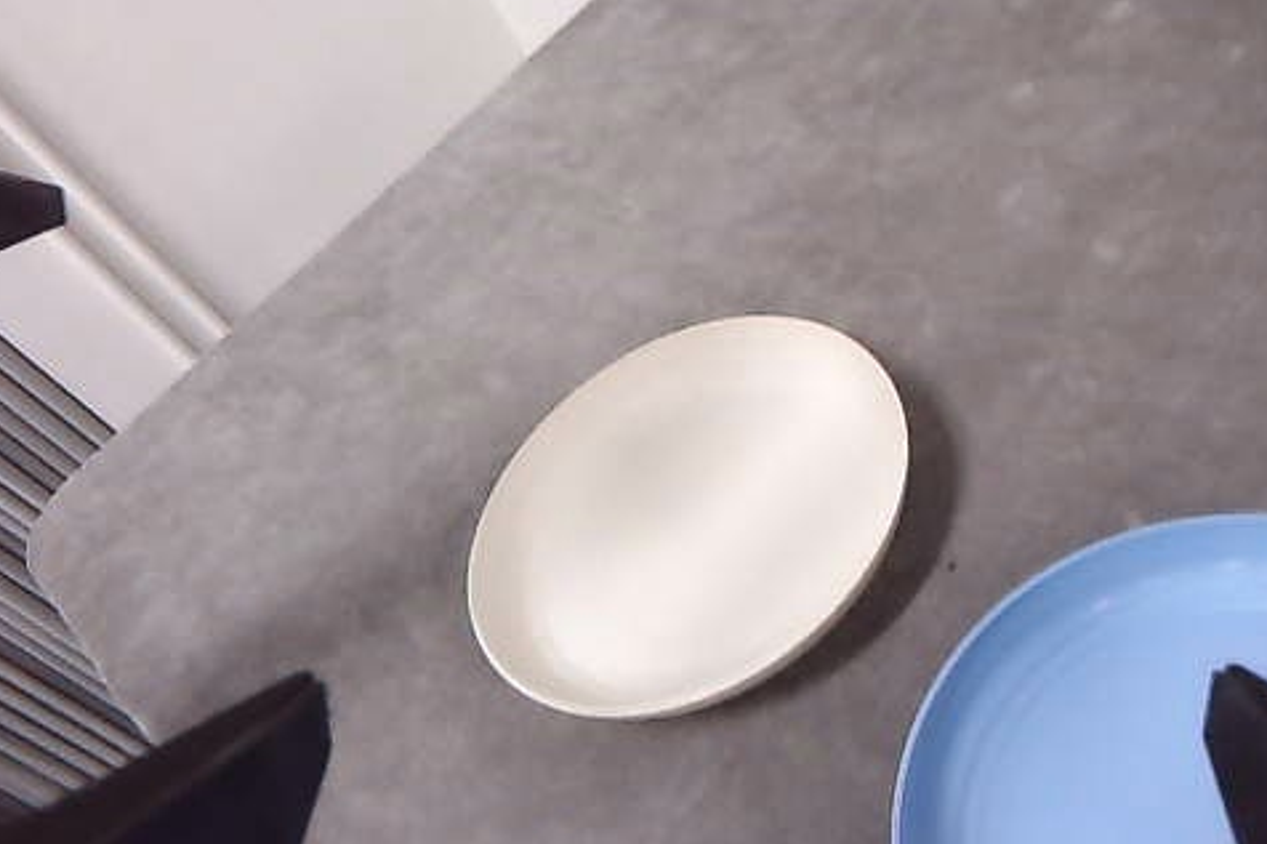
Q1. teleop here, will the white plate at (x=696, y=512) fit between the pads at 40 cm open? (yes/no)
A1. Yes

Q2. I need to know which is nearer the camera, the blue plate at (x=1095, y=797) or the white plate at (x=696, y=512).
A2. blue plate

